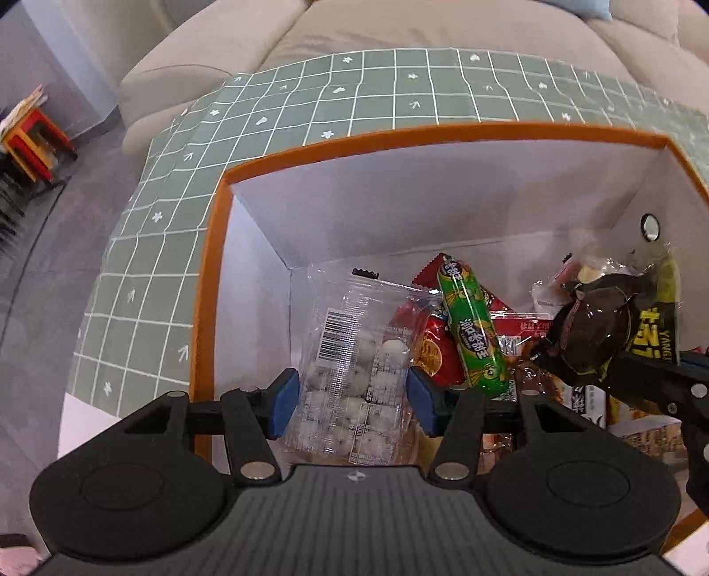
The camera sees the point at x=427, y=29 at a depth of 16.4 in.
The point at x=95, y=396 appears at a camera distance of 9.8 in.
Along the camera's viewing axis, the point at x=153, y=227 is 12.7 in out.
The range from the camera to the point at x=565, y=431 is 2.8 in.
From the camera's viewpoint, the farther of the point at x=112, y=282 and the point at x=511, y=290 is the point at x=112, y=282.
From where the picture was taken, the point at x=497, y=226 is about 9.0 in away.
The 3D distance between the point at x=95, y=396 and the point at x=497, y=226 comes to 16.0 in.
